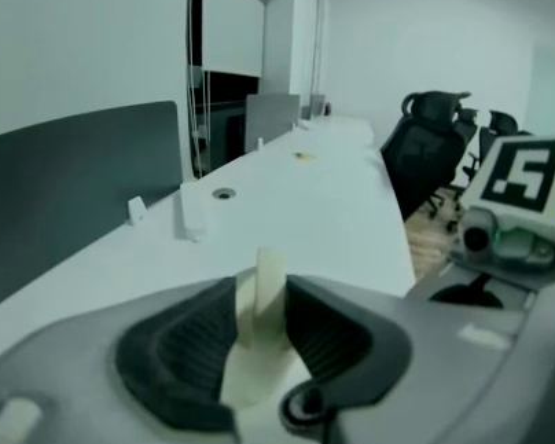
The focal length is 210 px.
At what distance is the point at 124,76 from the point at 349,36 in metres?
2.679

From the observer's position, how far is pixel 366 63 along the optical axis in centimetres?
199.0

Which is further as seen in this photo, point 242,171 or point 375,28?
point 375,28

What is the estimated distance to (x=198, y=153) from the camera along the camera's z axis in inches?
32.74

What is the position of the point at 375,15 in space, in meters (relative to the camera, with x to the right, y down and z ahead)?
(1.277, -2.327, 1.615)

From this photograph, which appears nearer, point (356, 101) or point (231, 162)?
point (231, 162)

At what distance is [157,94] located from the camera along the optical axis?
1.709ft

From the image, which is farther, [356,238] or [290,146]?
[290,146]

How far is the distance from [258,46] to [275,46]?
126mm

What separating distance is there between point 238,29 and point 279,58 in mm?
427

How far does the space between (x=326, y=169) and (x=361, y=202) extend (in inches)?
9.78

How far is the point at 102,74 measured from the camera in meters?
0.332

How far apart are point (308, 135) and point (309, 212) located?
0.919m

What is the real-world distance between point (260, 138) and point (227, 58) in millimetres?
497

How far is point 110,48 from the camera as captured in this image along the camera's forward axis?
314mm

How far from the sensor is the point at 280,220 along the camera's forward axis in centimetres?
50.1

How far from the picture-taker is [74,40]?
8.79 inches

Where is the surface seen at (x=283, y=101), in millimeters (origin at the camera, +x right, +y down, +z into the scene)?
(48, -669, 1030)

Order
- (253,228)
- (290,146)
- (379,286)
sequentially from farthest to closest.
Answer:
(290,146) → (253,228) → (379,286)

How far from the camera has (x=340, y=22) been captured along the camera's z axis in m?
1.771

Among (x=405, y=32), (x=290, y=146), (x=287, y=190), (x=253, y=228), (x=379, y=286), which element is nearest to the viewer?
(x=379, y=286)

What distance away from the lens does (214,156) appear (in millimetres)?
1037

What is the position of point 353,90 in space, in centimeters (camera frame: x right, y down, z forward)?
(100.5, -159.5, 221.0)
